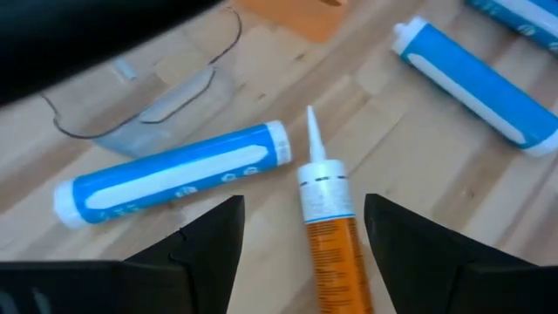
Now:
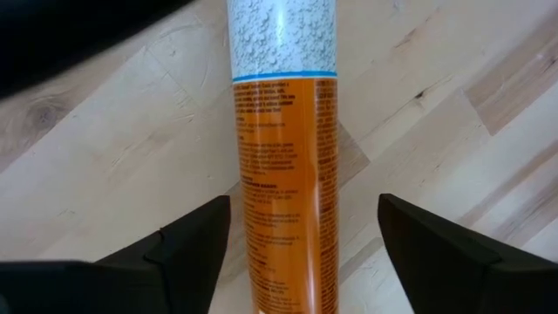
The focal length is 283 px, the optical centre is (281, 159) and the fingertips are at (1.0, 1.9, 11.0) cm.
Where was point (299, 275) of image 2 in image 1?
out of view
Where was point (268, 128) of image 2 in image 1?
[328, 242]
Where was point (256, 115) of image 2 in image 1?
[320, 237]
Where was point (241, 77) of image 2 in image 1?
[311, 220]
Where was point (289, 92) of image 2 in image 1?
[334, 224]
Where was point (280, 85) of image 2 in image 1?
[330, 222]
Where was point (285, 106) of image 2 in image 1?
[334, 231]
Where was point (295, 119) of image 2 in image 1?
[340, 236]
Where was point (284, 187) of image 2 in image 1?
[340, 271]
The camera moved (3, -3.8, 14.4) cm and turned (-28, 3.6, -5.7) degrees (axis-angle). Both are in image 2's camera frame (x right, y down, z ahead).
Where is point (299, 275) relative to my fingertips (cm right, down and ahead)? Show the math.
Same point in image 1: out of view, so can't triangulate
Depth ≈ 13.1 cm
Right of the camera = (x − centre x) × depth / focal length = (299 − 281) × 13.1 / 283 = 0.8 cm
Down from the camera = (y − centre y) × depth / focal length = (275 − 159) × 13.1 / 283 = 5.4 cm
Offset = (right, down, depth) − fingertips = (0.8, 5.4, 13.1) − (1.0, 1.9, 11.0) = (-0.2, 3.5, 2.1) cm
If I closed now, would that point be between the fingertips? no
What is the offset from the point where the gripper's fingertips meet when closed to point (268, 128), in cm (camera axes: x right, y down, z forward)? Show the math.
Same point in image 1: (328, 242)
Lens distortion: small
With the camera's turn undone = (328, 242) rotated by (28, -3.6, 5.7) degrees = (307, 104)
Parallax in x = 307 − 268 = 39 px
Pixels from centre = 307 − 281 = 26 px
Depth = (focal length × move right − pixels from centre × move ahead) / parallax = (283 × 3 − 26 × 14.4) / 39 = (849 − 374.4) / 39 = 474.6 / 39 = 12.2 cm
Right of the camera = (x − centre x) × depth / focal length = (268 − 281) × 12.2 / 283 = -0.6 cm
Down from the camera = (y − centre y) × depth / focal length = (128 − 159) × 12.2 / 283 = -1.3 cm
Offset = (right, down, depth) − fingertips = (-0.6, -1.3, 12.2) − (1.0, 1.9, 11.0) = (-1.6, -3.2, 1.2) cm
If I closed now, would that point be between the fingertips? no
